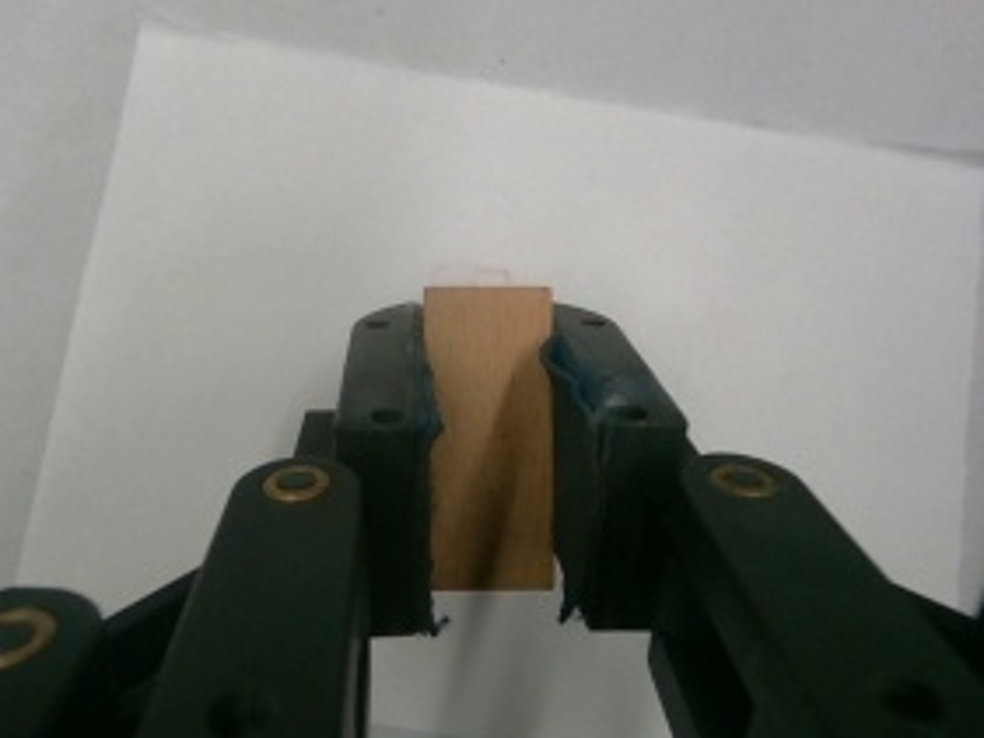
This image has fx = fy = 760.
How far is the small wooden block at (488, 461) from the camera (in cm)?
10.1
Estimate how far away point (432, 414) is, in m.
0.083
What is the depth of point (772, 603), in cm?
6.1
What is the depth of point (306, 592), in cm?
6.2
